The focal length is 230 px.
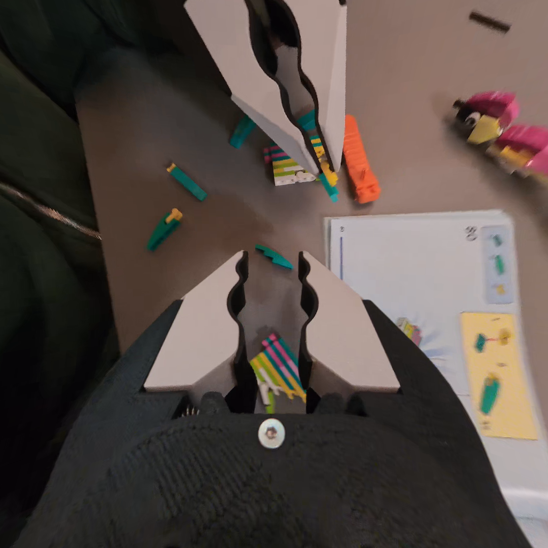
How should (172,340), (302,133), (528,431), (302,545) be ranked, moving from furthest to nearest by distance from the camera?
(528,431)
(302,133)
(172,340)
(302,545)

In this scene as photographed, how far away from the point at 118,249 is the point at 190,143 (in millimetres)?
108

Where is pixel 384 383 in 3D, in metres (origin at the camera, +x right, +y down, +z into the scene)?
(0.031, 0.030, 0.064)

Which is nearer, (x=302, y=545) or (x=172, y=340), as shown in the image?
(x=302, y=545)

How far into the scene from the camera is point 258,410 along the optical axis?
16.7cm

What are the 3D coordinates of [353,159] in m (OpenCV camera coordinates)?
(0.061, -0.087, 0.176)

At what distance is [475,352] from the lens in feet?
0.51

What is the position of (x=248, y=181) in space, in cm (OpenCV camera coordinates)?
(-2.1, -7.6, 18.9)

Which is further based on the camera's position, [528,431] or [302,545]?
[528,431]

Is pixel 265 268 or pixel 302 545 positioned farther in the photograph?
pixel 265 268

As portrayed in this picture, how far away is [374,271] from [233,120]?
170 mm

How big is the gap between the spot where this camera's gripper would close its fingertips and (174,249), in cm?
8.8

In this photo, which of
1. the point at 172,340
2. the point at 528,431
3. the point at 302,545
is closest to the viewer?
the point at 302,545

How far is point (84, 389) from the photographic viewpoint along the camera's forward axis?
0.22 m

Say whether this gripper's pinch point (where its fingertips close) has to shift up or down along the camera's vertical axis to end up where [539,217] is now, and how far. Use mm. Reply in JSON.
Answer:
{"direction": "up", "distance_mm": 27}

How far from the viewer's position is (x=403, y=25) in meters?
0.19

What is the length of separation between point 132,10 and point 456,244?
0.30 m

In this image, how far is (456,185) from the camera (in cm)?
17.2

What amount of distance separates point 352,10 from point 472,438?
302mm

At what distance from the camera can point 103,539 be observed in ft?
0.12

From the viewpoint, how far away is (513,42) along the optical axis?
0.592 ft

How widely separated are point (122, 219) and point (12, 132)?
0.09 m

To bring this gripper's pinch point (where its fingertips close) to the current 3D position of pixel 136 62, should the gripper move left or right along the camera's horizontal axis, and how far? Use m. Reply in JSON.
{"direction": "left", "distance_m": 0.126}

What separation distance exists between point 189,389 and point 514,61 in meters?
0.31

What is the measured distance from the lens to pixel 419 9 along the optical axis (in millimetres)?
191

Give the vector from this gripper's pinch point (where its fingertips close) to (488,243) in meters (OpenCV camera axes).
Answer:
(0.154, -0.008, 0.011)

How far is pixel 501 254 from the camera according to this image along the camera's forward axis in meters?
0.16
